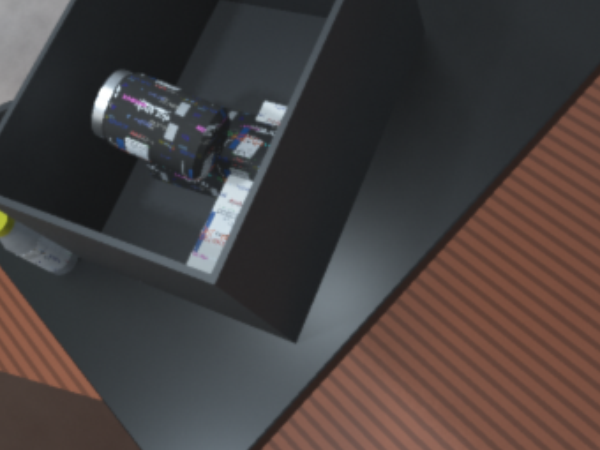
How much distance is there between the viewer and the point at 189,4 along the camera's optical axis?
3.097 ft

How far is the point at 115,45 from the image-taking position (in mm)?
843

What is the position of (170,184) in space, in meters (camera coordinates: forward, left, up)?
(0.913, 0.160, 0.051)

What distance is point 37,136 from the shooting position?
778 mm

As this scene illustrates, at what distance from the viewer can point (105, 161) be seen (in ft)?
2.906

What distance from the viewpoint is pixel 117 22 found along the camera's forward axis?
32.86 inches

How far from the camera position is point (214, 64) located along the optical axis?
96.1cm

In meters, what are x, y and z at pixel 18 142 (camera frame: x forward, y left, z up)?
(0.757, 0.291, 0.086)

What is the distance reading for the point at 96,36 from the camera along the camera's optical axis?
0.811 metres

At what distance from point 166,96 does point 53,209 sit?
20.9 centimetres

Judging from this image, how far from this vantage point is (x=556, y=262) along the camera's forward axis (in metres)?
1.650

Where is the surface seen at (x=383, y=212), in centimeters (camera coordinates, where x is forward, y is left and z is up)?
(81.9, -9.2, 1.4)

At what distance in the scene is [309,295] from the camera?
0.792m
